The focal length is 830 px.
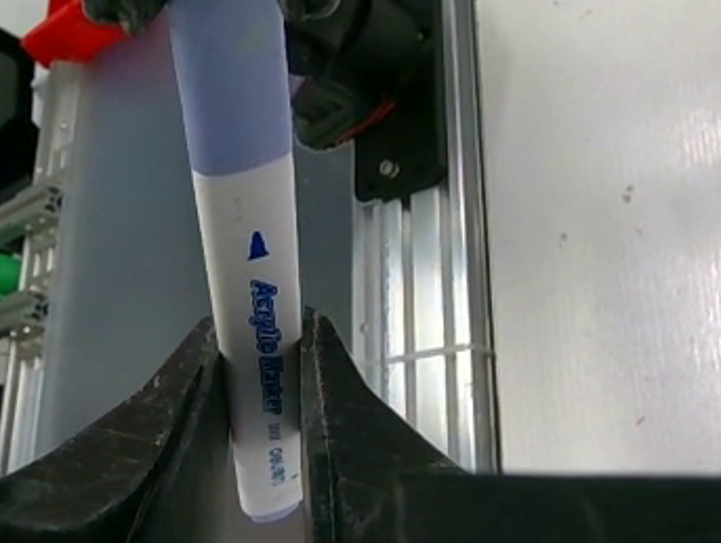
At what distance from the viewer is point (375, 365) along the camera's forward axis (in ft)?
1.707

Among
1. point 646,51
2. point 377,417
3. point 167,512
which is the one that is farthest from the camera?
point 646,51

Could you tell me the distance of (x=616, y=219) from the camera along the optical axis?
43.7 cm

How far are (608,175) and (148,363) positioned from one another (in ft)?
1.346

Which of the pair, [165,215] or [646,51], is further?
[165,215]

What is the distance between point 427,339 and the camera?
1.635 feet

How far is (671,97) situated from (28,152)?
1.097 m

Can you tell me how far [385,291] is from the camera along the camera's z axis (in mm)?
527

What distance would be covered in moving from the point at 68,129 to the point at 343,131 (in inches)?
18.36

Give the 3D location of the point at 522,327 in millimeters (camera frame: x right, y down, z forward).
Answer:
(87, 30, 460)

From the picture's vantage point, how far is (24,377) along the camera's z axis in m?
0.828

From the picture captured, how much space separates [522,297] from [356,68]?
17.2cm

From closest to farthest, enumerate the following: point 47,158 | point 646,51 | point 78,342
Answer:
point 646,51 < point 78,342 < point 47,158

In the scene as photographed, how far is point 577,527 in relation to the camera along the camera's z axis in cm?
3.5

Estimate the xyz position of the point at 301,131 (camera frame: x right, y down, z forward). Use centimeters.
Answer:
(-4.2, -9.7, 57.1)

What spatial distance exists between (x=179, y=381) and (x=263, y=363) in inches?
0.80

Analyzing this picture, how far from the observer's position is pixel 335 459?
0.084 metres

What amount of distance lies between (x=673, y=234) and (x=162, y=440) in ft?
1.221

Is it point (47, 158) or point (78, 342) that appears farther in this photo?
point (47, 158)

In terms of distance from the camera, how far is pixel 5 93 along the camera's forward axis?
146.4cm

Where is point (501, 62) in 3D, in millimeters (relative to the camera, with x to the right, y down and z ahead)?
(86, -130, 514)

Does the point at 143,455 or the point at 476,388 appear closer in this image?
the point at 143,455

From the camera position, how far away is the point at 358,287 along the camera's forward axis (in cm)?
54.3
